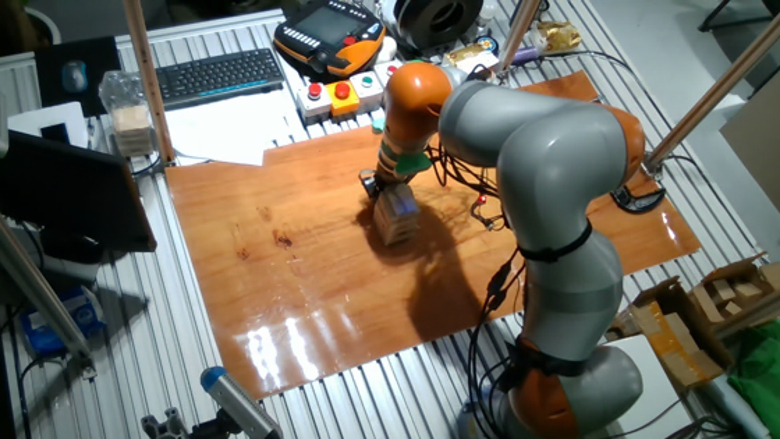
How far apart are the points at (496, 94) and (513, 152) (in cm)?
18.0
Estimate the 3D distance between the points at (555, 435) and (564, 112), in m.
0.482
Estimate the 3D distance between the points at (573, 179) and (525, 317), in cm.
25.4
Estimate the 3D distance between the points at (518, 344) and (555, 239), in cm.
20.7
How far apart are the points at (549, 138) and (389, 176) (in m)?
0.591
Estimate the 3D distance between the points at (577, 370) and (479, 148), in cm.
36.6
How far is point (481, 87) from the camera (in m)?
1.009
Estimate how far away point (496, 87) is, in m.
1.005
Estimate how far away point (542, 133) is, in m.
0.836
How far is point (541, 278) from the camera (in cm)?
92.5
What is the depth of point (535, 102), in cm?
95.7
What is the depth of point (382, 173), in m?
1.400
